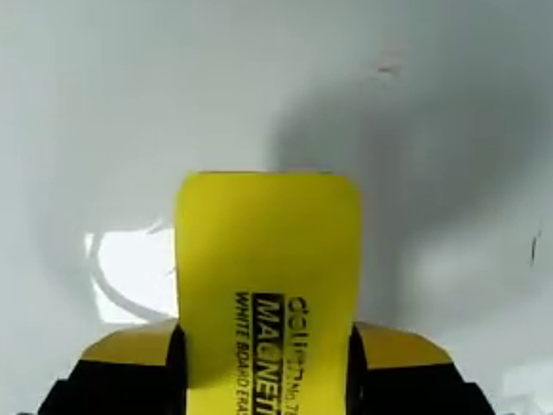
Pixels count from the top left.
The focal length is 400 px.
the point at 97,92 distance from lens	16.7 cm
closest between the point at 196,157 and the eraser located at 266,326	the eraser located at 266,326
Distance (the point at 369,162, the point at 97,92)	12.7 cm
